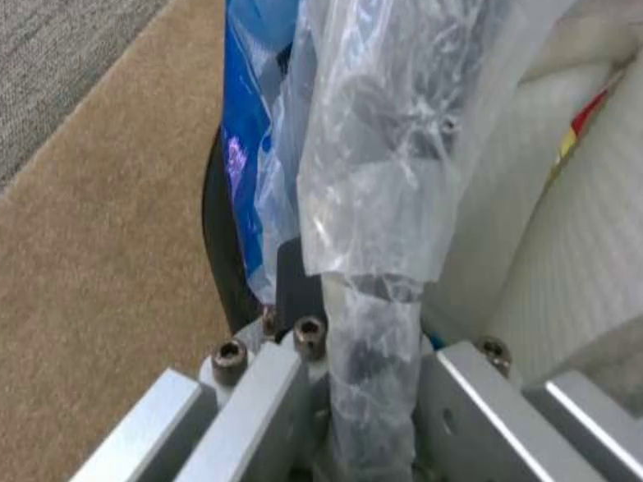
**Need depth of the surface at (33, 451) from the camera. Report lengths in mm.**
311 millimetres

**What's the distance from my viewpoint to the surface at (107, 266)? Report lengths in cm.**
38.5 centimetres

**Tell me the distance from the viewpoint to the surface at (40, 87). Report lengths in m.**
0.444 metres

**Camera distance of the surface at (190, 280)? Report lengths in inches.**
15.9 inches

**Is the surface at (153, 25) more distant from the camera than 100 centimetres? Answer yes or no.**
No

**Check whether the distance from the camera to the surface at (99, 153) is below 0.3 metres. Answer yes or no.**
No

